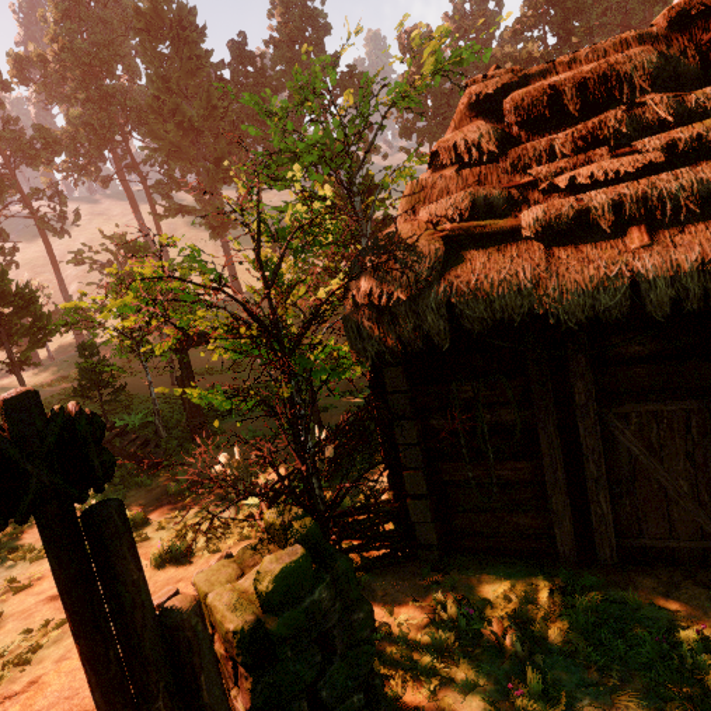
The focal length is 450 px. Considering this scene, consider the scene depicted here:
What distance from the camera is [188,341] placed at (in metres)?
13.7

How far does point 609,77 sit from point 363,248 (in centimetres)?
346

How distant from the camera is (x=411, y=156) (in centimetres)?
2149

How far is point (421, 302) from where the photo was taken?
5.19 metres

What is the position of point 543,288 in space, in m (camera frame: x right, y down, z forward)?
(1.90, -0.68, 4.58)

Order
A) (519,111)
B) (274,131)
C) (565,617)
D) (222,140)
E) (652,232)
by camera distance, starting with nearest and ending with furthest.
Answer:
1. (652,232)
2. (565,617)
3. (519,111)
4. (274,131)
5. (222,140)

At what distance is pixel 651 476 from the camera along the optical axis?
536cm

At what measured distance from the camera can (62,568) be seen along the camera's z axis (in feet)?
7.17

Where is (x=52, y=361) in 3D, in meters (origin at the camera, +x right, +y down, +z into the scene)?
(-28.73, 0.50, 41.77)

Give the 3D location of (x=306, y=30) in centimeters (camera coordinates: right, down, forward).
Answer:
(-476, -3139, 4277)

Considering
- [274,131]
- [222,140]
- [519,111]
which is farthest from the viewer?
[222,140]

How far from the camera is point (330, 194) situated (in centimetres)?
574

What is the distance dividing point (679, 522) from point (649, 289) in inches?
116

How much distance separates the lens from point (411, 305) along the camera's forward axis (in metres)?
5.26

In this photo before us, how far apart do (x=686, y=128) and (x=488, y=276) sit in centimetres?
248

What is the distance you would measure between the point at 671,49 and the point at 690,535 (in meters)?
5.65

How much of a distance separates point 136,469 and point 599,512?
11.9m

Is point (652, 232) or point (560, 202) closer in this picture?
point (652, 232)

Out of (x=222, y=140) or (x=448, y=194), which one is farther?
(x=222, y=140)

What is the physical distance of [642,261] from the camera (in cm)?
428

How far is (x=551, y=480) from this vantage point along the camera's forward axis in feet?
18.4

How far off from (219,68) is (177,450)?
4568 cm

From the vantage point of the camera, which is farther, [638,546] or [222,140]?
[222,140]
